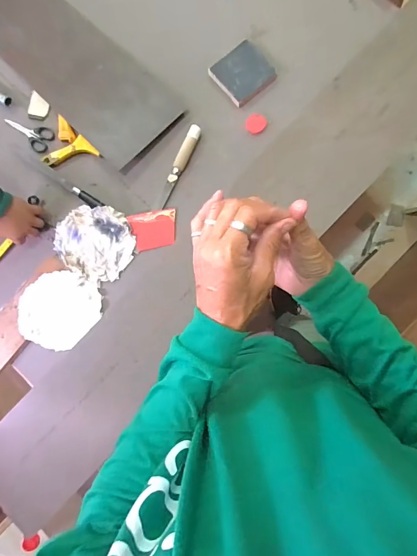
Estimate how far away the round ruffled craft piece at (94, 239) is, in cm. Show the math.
Edge pixels: (53, 242), (136, 242)
Actual size parallel to the image plane ~ 19.5 cm
Apparent size = 136 - 53 = 83 px
Focal length ~ 340 px
Depth = focal length * actual size / apparent size = 340 * 19.5 / 83 = 79.9 cm
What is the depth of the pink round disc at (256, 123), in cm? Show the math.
Edge pixels: (245, 124), (268, 124)
Actual size parallel to the image plane ~ 5.4 cm
Apparent size = 268 - 245 = 23 px
Depth = focal length * actual size / apparent size = 340 * 5.4 / 23 = 79.8 cm
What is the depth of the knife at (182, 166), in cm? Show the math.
Edge pixels: (198, 126), (158, 209)
Actual size parallel to the image plane ~ 21.8 cm
Apparent size = sqrt((198 - 158)**2 + (209 - 126)**2) = 92 px
Depth = focal length * actual size / apparent size = 340 * 21.8 / 92 = 80.6 cm
